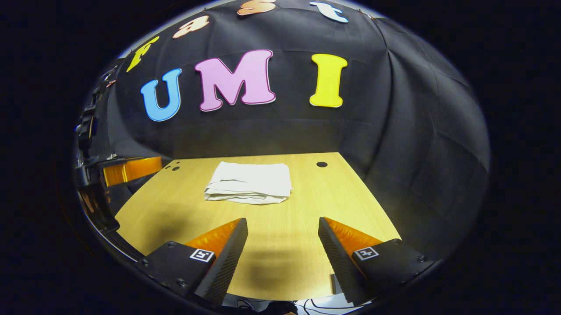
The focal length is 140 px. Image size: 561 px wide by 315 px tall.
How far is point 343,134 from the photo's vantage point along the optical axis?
2.331 feet

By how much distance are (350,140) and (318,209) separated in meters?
0.518

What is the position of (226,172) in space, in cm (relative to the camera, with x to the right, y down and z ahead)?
(-22.9, 5.5, 55.1)

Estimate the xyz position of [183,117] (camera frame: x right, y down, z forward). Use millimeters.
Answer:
(-518, -262, 576)

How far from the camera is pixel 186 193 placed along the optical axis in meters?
0.499

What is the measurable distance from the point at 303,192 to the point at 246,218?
233 millimetres

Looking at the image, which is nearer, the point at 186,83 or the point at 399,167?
the point at 186,83

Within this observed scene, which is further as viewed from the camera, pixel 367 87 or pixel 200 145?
pixel 200 145

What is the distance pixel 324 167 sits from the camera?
64.9 centimetres

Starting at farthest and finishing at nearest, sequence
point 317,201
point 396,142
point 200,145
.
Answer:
point 200,145 → point 396,142 → point 317,201

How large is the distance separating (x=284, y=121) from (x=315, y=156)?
0.275m

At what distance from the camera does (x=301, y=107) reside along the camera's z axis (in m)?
0.605

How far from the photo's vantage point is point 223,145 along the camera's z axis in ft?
2.383

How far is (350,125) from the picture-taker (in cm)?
67.1

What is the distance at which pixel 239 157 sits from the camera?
2.551 ft

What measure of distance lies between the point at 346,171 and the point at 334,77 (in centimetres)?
50.4

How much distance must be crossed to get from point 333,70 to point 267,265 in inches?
32.61

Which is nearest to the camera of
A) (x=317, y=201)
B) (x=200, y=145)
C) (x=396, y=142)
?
(x=317, y=201)

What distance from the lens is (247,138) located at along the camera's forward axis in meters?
0.704

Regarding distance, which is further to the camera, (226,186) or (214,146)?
(214,146)

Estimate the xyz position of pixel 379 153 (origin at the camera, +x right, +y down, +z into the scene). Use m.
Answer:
(0.583, -0.052, 0.682)

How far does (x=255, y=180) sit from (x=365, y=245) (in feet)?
1.573

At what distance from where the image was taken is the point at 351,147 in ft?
2.461
